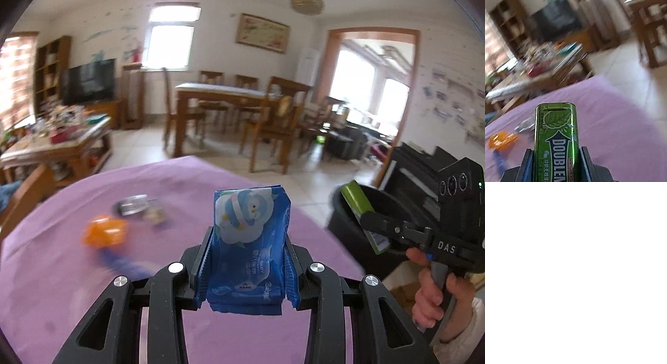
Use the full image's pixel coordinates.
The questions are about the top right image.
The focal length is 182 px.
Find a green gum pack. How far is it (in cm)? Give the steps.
Location: (556, 162)
Edge pixels: (533, 160), (579, 160)
Size in pixels = 579 - 533 = 46 px
Actual size ~ 2.8 cm
Depth = focal length * actual size / size in pixels = 182 * 2.8 / 46 = 11.1 cm
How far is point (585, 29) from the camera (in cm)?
298.6
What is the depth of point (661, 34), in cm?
220.9
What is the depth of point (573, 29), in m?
3.26
